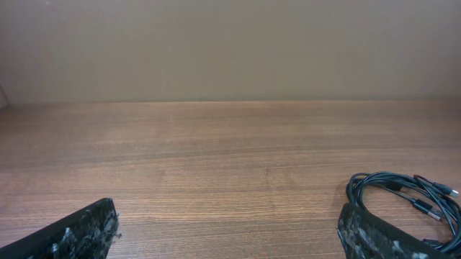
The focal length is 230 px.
I need to know whether the small plug @ [421, 205] is less than 70 centimeters from the hand's fingertips. -> Yes.
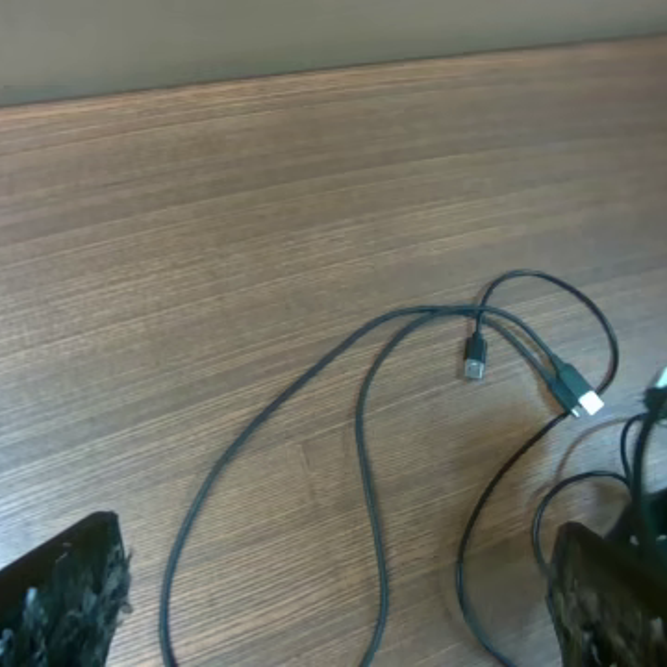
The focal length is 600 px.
I need to know whether the small plug @ [475, 349] is less than 80 centimeters from the hand's fingertips. -> Yes.
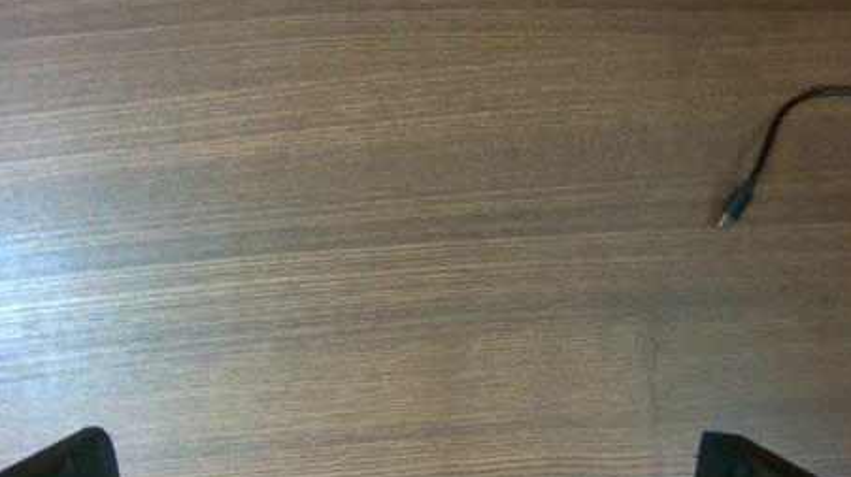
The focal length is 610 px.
I need to know whether the small plug is less than 50 centimeters from the hand's fingertips. -> Yes.
